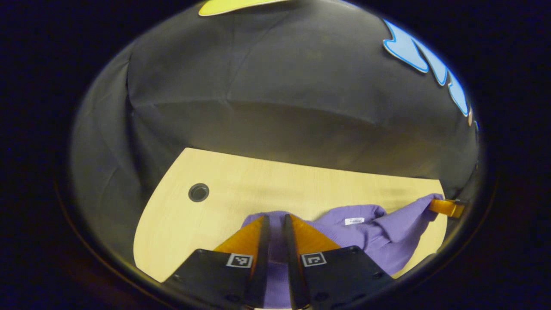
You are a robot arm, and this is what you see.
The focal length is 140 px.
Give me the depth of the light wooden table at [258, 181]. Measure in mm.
336 mm
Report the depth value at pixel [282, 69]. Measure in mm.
199 mm
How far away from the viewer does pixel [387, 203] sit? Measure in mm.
279 mm
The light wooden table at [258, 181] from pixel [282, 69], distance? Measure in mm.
288 mm
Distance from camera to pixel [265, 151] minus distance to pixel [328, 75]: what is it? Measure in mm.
191 mm
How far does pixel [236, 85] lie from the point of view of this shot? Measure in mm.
242 mm
